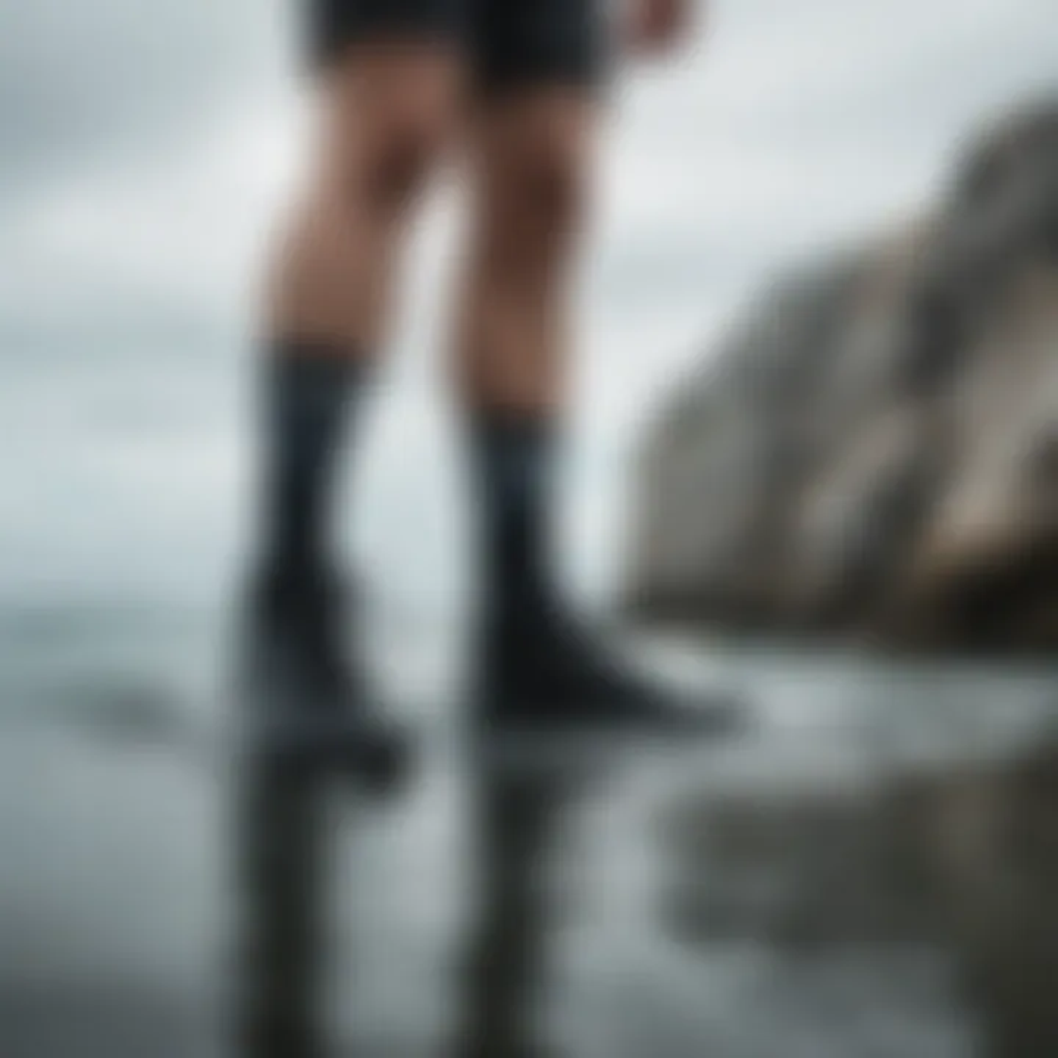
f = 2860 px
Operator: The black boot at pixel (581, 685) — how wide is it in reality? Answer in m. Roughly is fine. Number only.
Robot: 0.1
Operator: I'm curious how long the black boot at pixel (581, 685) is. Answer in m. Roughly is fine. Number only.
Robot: 0.3
